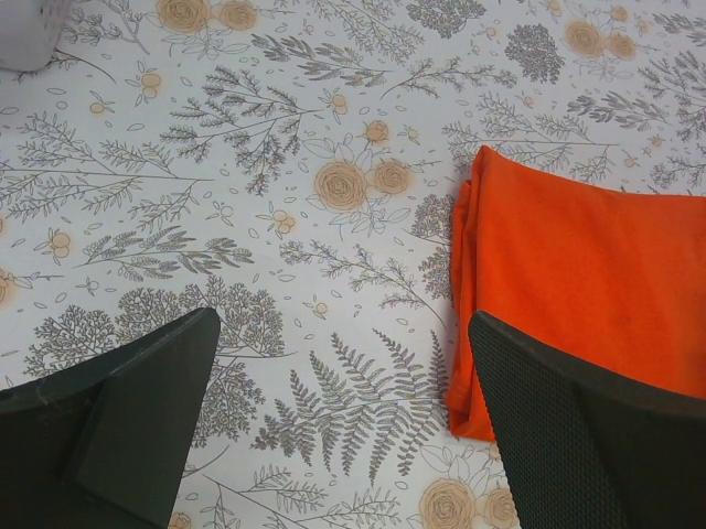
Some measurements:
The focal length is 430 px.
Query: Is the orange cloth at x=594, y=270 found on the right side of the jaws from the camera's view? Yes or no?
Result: Yes
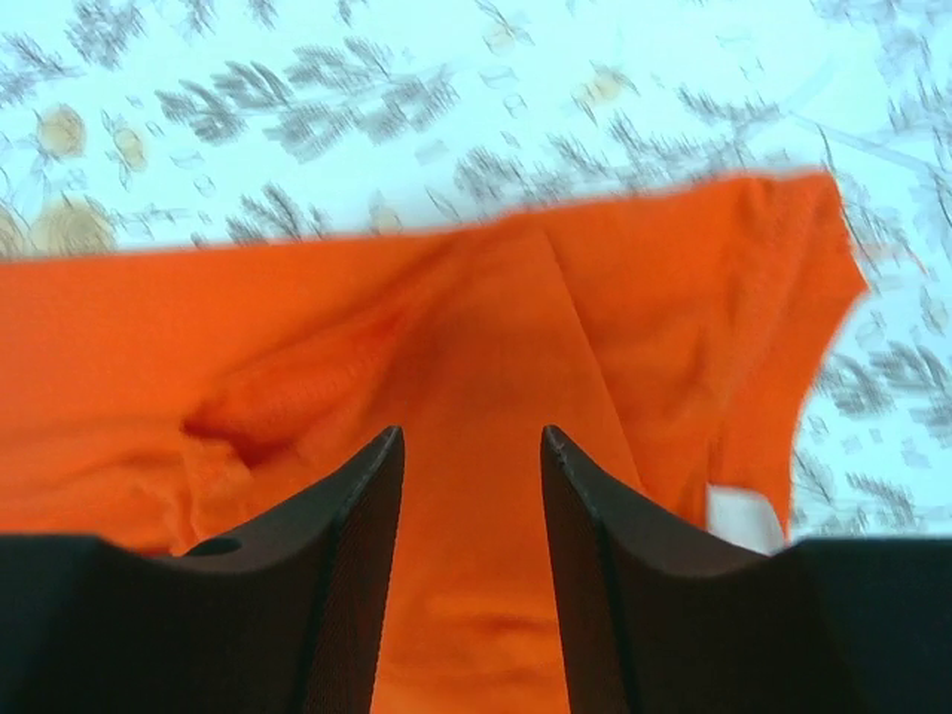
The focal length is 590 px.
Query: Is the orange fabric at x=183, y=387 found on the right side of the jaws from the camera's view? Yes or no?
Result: No
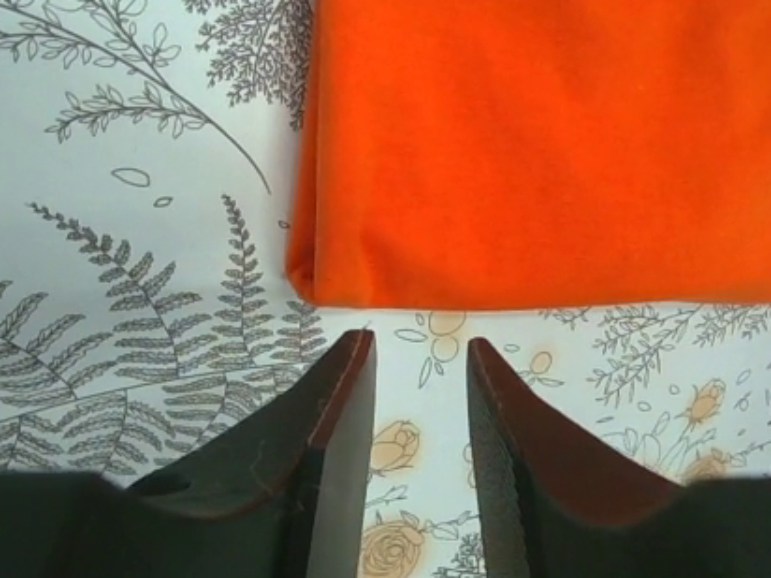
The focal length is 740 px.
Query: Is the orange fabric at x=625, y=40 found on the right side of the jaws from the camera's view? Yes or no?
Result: Yes
